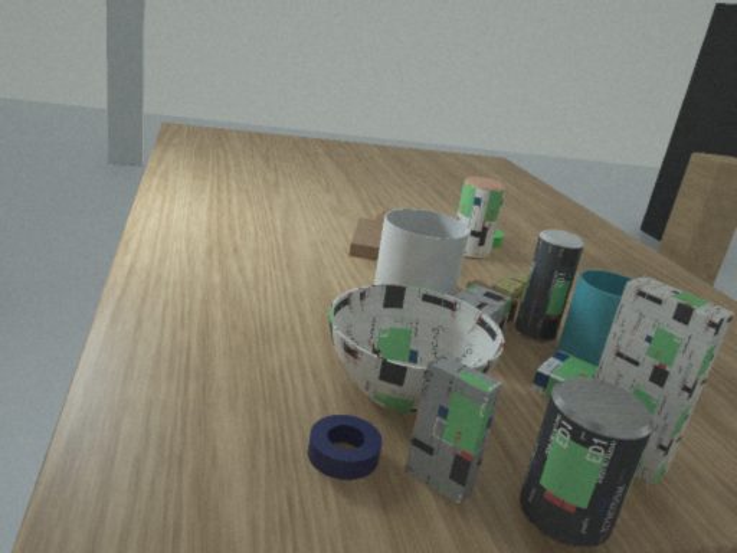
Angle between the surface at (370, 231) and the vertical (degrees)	90°
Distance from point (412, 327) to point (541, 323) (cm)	18.0 cm
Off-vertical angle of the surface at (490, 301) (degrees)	89°
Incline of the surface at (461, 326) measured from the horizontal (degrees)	68°
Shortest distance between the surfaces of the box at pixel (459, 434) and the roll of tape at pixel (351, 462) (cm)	2.3 cm
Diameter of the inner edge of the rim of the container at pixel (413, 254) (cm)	10.3 cm
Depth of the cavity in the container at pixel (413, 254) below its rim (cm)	11.2 cm
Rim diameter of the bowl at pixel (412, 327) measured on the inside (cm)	16.7 cm
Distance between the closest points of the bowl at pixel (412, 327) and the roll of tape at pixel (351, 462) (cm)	3.1 cm
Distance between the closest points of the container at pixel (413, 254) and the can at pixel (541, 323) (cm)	8.2 cm
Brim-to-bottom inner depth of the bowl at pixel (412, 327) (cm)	7.2 cm
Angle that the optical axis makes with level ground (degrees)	23°
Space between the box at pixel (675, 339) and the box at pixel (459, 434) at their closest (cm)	14.7 cm
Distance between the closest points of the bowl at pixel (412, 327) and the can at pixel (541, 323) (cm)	13.0 cm
